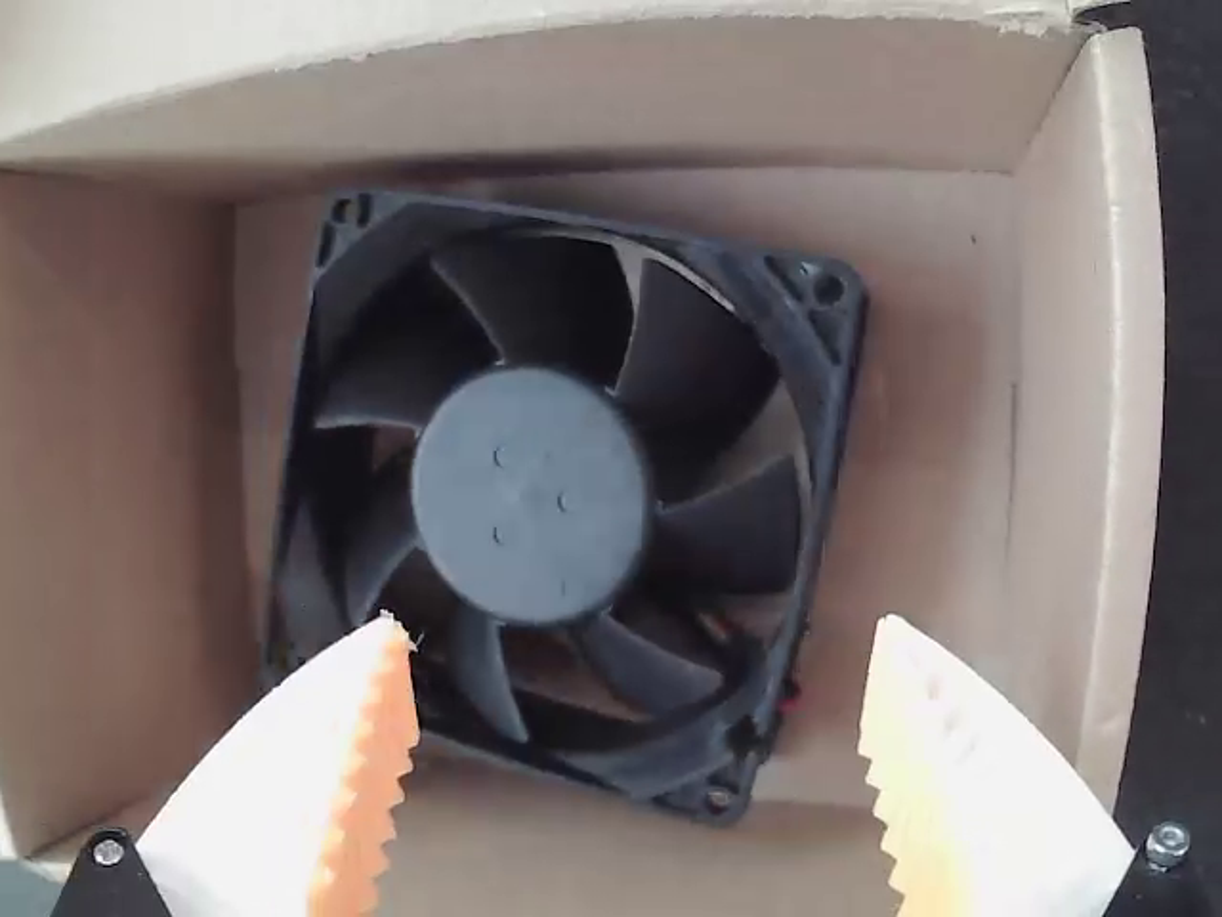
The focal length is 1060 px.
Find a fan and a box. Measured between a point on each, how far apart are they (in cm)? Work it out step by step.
Fan: pixel (531, 390), depth ~ 17.0 cm
Box: pixel (957, 148), depth ~ 15.7 cm
Offset in the image plane ~ 8.0 cm
Depth offset = 17.0 - 15.7 = 1.3 cm
Total distance = sqrt(offset in the image plane**2 + depth offset**2) = sqrt(8.0**2 + 1.3**2) = 8.1 cm
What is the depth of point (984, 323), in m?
0.180
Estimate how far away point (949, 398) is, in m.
0.184
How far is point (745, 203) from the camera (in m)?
0.189
